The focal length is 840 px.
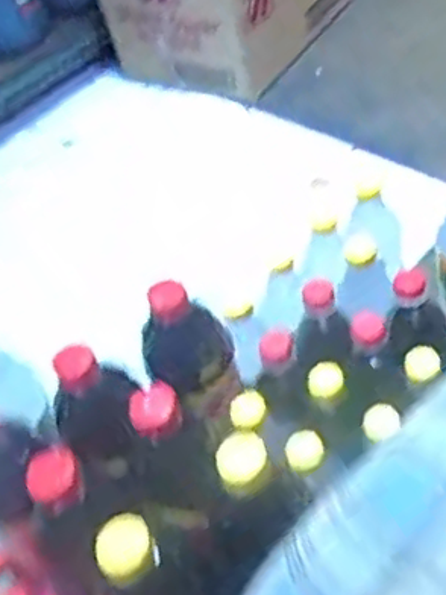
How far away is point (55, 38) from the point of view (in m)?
1.37

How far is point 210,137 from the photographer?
1.31 meters

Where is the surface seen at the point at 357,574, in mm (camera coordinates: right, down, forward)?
(43, 88, 269)

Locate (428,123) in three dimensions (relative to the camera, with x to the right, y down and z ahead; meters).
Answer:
(0.304, -0.257, 1.206)

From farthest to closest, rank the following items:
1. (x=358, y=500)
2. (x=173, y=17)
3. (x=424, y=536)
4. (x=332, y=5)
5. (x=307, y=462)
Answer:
(x=332, y=5) → (x=173, y=17) → (x=307, y=462) → (x=358, y=500) → (x=424, y=536)

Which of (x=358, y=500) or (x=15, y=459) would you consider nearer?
(x=358, y=500)

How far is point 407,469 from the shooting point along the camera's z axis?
30.0 centimetres

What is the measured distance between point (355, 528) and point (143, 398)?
0.34 meters

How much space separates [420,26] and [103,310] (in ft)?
2.29

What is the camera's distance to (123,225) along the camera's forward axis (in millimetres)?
1265

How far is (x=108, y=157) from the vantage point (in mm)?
1323

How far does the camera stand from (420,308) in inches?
30.48

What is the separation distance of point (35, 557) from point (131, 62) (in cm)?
91.1

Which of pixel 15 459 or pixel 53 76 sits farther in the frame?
pixel 53 76

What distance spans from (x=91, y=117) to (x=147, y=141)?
0.362ft

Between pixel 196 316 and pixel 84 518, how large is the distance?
0.571ft

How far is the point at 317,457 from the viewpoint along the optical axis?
2.133 feet

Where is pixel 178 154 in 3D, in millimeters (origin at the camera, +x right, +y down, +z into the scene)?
(-67, -221, 1302)

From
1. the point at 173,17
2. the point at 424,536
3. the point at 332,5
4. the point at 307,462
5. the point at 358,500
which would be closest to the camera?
the point at 424,536

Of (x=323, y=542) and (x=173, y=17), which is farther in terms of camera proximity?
(x=173, y=17)

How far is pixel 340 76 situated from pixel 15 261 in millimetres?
565

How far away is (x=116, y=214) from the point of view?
4.180ft

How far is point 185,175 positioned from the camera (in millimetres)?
1276
